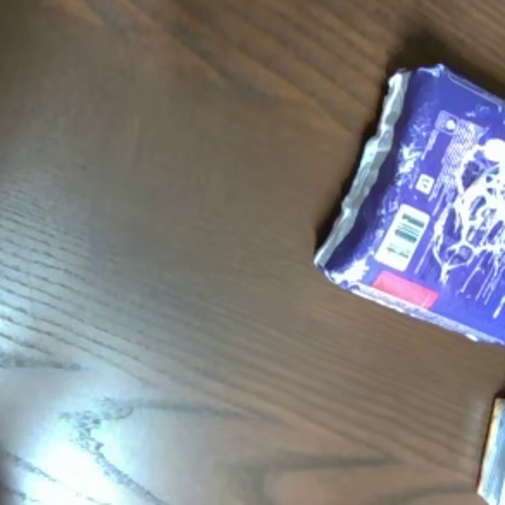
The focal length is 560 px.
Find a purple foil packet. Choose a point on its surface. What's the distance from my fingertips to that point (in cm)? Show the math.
Where the fingertips would meet: pixel (253, 394), depth ≈ 9.5 cm
Purple foil packet: pixel (471, 183), depth ≈ 30.0 cm
Ahead = object depth - fingertip depth = 30.0 - 9.5 = 20.5 cm
Right of the fingertips ≈ 11.5 cm
Down from the fingertips ≈ -4.1 cm
Total distance = √(ahead² + right² + down²) = √(20.5² + 11.5² + (-4.1)²) = 23.9 cm
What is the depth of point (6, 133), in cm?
29.8
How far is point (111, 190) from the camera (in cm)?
31.4
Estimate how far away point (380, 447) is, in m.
0.38
